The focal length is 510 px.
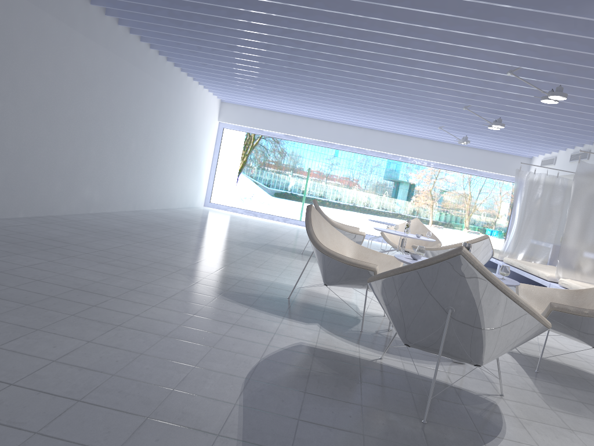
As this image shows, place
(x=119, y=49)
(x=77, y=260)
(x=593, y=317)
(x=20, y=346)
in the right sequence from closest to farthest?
1. (x=20, y=346)
2. (x=593, y=317)
3. (x=77, y=260)
4. (x=119, y=49)

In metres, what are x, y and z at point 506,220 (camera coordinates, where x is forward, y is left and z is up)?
(12.99, -5.30, 0.07)

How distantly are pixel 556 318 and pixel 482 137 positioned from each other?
7.26 meters

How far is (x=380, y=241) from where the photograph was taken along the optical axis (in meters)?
11.7

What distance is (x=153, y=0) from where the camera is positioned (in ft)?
17.8

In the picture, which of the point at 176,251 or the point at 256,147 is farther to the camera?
the point at 256,147

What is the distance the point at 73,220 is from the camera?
5857 mm

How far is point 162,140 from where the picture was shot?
878 centimetres

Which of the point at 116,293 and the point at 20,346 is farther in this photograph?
the point at 116,293

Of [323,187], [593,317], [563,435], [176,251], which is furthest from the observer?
[323,187]

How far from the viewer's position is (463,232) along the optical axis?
13123 millimetres

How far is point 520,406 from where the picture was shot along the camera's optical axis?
2.60 metres

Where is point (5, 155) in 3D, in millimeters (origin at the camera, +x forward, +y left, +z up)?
(4970, 2816, 653)

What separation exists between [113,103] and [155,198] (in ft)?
8.08

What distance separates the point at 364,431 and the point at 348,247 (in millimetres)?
2288

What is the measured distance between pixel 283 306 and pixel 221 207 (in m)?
8.56

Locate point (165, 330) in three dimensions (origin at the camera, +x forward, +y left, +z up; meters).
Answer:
(2.70, 0.69, -0.56)

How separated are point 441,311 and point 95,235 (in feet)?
12.9

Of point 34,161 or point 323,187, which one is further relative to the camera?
point 323,187

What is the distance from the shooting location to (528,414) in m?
2.51

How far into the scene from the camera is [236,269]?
482 centimetres

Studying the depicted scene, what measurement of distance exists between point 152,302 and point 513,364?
2.36m

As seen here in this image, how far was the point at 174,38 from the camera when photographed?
22.5ft
